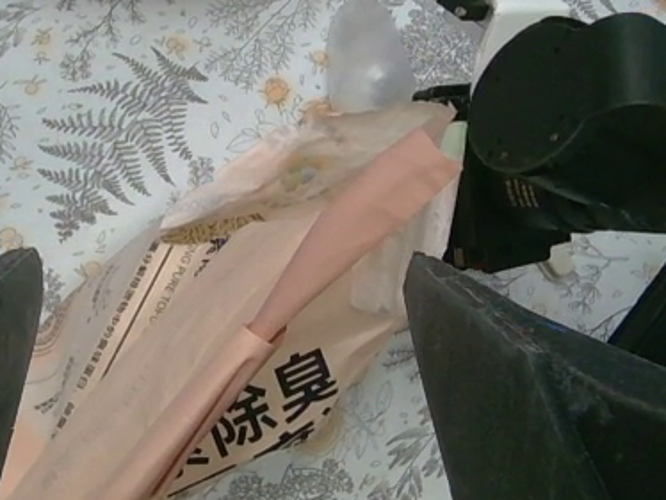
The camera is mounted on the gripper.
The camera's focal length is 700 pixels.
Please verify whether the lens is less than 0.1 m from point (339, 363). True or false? false
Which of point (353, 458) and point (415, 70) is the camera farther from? point (415, 70)
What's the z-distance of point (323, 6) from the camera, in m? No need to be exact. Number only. 0.53
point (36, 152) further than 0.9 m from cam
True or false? false
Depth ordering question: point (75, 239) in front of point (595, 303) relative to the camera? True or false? true
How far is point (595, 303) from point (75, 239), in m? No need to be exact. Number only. 0.35
